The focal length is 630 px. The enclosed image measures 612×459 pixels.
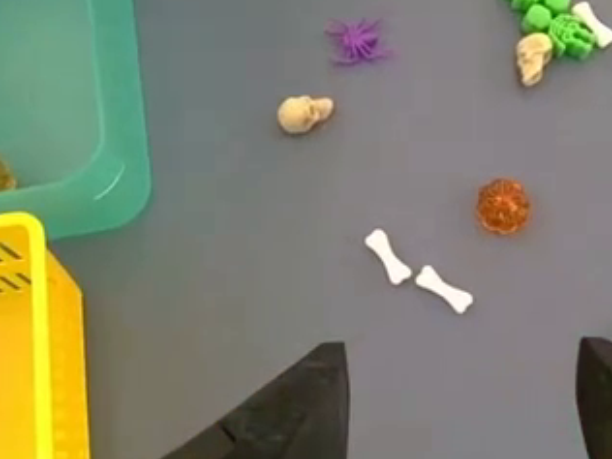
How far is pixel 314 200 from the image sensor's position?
28.4 cm

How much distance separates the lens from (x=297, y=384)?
85 mm

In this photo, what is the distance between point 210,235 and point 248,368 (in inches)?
2.42

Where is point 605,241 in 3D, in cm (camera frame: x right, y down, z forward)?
(13.1, 0.5, 26.1)

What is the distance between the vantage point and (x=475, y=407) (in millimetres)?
248

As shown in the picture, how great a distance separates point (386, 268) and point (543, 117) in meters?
0.10

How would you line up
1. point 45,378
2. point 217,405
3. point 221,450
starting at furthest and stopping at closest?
point 217,405 > point 45,378 > point 221,450

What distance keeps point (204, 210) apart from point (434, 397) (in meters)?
0.13

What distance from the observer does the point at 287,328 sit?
0.27 metres

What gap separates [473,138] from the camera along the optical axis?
0.929 feet

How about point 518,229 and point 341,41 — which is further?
point 341,41

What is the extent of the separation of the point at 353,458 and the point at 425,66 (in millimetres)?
180

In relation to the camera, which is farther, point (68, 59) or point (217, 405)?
point (68, 59)

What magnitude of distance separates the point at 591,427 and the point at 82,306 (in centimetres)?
23.3

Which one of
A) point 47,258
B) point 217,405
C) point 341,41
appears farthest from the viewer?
point 341,41

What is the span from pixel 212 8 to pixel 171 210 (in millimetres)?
103

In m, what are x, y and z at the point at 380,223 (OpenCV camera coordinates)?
(0.034, -0.002, 0.277)

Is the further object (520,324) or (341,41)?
(341,41)

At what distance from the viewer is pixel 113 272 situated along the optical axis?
286mm

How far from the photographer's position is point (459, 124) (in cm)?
28.6

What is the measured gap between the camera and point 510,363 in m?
0.25

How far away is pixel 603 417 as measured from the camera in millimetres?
86

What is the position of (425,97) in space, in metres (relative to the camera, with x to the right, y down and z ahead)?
(0.056, -0.061, 0.292)
